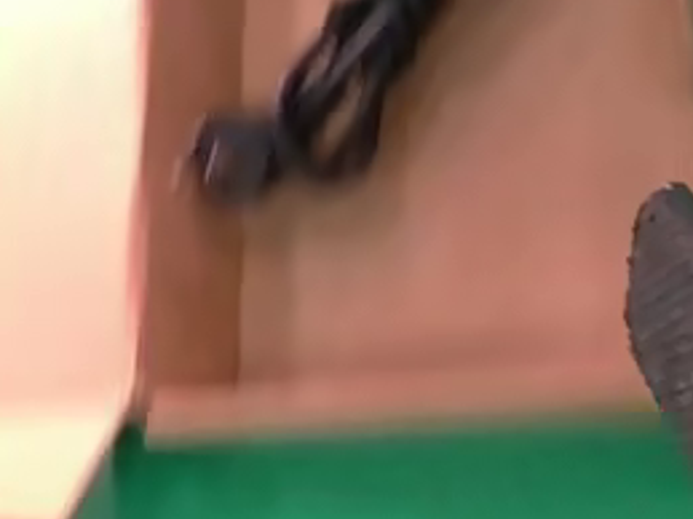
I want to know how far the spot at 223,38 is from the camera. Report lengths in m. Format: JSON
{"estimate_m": 0.438}
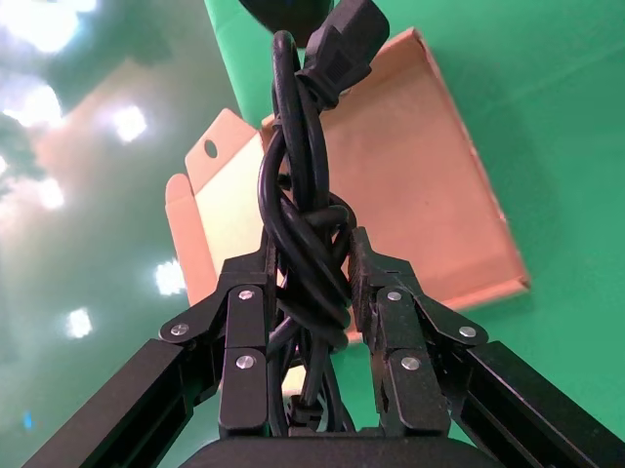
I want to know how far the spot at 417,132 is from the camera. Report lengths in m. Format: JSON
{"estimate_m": 0.423}
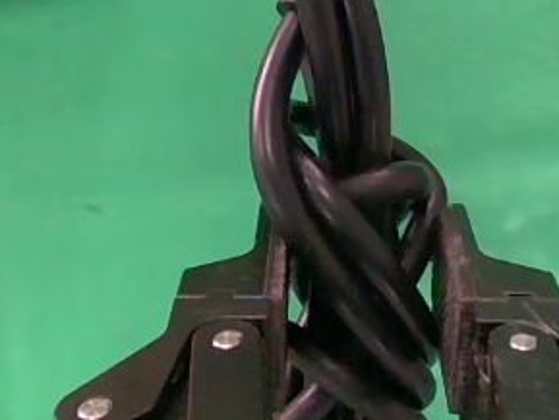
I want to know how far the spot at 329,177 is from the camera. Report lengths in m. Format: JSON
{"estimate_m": 0.148}
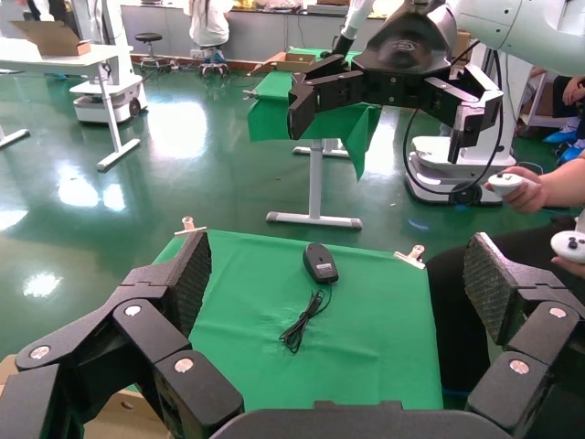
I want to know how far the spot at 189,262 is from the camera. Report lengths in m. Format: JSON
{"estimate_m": 0.137}
